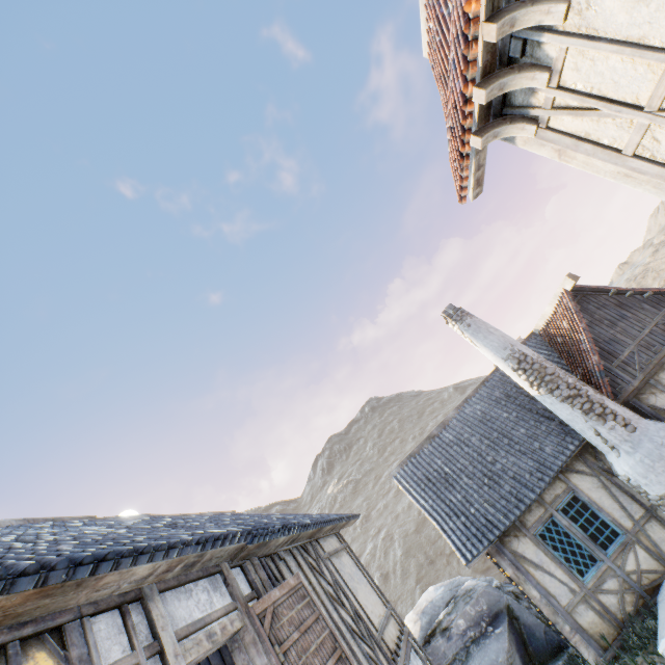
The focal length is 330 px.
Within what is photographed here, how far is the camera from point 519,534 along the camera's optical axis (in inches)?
339

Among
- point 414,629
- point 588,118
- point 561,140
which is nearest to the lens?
point 588,118

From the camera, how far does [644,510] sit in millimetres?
8211

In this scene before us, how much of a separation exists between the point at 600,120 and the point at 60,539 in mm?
6596

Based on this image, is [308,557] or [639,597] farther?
[639,597]

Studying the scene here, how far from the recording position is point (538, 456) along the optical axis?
30.1 ft

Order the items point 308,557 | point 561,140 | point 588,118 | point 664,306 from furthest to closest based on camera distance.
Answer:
point 664,306 > point 308,557 > point 561,140 > point 588,118

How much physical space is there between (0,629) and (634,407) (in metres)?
11.9

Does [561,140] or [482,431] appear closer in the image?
[561,140]

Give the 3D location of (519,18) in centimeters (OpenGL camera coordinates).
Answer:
(165, 277, -293)

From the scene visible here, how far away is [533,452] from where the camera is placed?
940 cm

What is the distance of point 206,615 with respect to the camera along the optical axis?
11.8 feet

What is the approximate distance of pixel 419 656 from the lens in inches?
307

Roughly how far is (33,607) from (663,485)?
1071 cm

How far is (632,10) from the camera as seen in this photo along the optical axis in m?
2.53

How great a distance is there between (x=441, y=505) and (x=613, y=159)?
31.3 ft

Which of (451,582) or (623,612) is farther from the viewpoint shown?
(451,582)

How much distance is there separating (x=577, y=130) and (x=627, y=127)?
450mm

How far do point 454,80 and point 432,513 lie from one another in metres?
10.4

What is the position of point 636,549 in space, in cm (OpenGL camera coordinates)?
(726, -518, -795)

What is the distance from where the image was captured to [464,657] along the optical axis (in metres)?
9.00

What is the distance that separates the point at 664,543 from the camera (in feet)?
25.8

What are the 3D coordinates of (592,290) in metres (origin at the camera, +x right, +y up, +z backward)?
(7.78, 1.26, -9.94)
